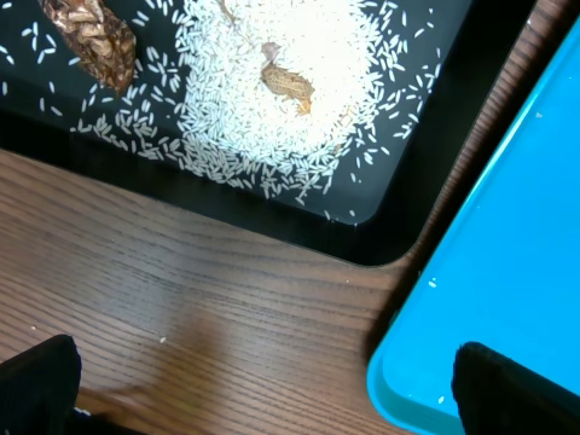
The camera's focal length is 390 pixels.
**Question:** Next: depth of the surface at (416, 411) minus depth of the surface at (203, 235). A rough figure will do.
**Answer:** 5 cm

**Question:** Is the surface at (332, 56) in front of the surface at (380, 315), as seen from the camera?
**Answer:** yep

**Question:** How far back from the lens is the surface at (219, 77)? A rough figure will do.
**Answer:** 21 cm

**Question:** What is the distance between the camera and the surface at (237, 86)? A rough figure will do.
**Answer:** 21 cm

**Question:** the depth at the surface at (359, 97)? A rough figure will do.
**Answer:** 22 cm

